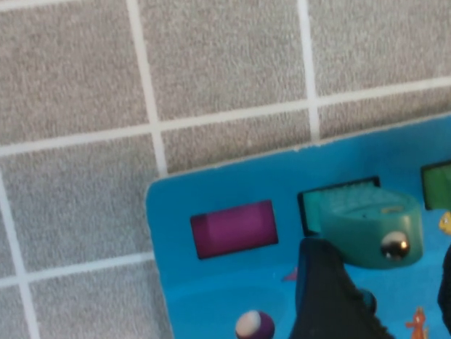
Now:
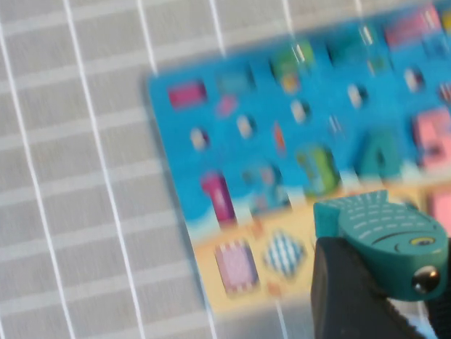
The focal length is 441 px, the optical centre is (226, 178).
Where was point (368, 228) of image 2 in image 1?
moved
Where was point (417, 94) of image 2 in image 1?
out of view
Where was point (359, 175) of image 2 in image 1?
out of view
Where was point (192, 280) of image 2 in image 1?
out of view
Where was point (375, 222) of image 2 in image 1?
moved
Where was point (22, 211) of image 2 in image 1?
out of view
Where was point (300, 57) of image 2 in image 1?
out of view
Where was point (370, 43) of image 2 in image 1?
out of view
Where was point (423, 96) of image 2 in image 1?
out of view
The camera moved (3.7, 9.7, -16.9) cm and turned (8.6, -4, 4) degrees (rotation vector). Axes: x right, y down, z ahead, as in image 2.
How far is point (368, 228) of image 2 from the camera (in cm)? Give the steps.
Same point in image 1: it moved, so can't triangulate
Estimated depth ≈ 11.2 cm
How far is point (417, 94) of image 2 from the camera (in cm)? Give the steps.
Same point in image 1: out of view, so can't triangulate
Estimated depth ≈ 29.6 cm
